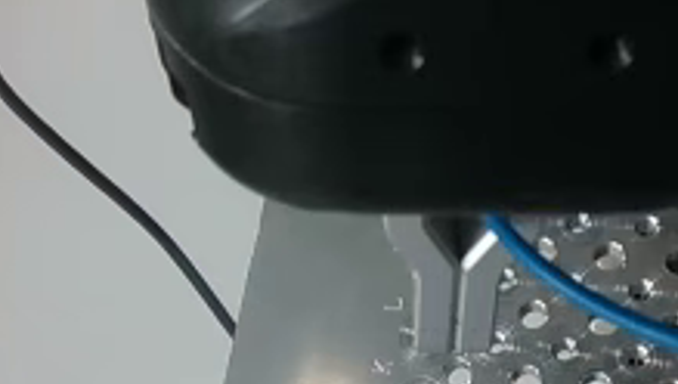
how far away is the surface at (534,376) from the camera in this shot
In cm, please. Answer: 26.8 centimeters
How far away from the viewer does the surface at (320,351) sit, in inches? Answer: 11.2 inches
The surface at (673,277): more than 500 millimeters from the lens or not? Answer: No
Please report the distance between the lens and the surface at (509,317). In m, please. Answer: 0.275 meters
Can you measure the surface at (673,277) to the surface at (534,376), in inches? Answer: 1.9 inches
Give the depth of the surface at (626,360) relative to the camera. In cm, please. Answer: 26.2 centimeters
